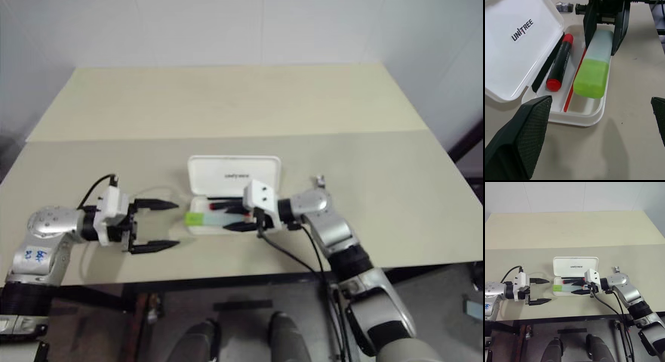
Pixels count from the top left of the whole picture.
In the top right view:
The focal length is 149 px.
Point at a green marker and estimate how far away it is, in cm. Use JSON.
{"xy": [594, 65], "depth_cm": 14.0}
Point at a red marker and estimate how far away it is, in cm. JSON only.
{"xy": [558, 61], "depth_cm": 20.1}
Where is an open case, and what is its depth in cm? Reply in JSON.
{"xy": [584, 114], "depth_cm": 16.4}
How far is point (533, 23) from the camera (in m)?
0.200
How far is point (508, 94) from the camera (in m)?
0.153
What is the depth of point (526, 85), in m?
0.170
